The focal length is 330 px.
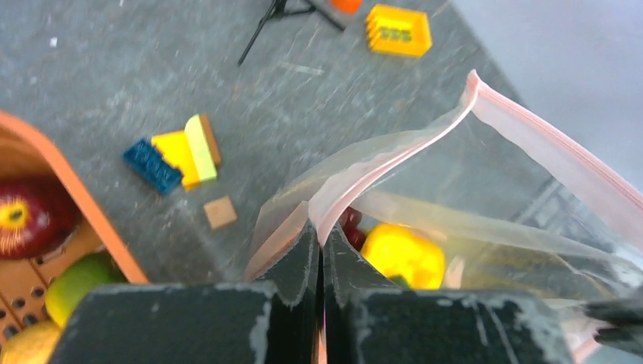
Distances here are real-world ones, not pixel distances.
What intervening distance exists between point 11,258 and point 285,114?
0.324 meters

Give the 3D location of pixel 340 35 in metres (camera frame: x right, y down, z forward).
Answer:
(0.022, -0.241, 0.533)

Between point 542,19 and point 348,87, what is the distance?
37.8cm

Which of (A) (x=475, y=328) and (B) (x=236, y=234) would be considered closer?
(A) (x=475, y=328)

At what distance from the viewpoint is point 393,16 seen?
1.798ft

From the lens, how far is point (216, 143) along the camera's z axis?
42.4 cm

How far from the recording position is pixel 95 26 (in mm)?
412

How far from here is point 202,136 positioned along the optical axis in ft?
1.274

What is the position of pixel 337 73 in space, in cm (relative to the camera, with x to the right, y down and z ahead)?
(1.7, -17.2, 51.3)

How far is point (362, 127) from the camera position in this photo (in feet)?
1.646

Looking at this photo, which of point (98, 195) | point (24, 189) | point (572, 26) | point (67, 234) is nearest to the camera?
point (24, 189)

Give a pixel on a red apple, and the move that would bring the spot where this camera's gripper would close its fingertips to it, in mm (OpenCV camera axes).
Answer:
(23,216), offset (-239, 8, 108)

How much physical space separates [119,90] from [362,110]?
32.9 centimetres

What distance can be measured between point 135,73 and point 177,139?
0.383 ft

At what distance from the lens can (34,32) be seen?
38.8 cm

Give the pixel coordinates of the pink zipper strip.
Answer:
(531, 144)

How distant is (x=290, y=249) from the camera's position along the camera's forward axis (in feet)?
0.335

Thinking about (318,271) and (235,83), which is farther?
(235,83)

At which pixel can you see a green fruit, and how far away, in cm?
(76, 280), 27.1 cm

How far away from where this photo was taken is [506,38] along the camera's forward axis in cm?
63.1
